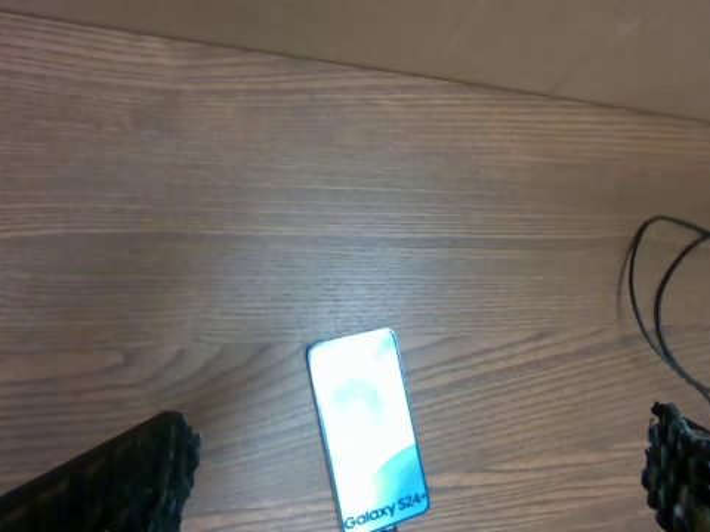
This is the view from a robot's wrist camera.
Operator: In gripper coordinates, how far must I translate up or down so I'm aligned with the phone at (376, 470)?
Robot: 25.1 centimeters down.
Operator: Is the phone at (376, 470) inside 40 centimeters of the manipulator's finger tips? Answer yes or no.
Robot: Yes.
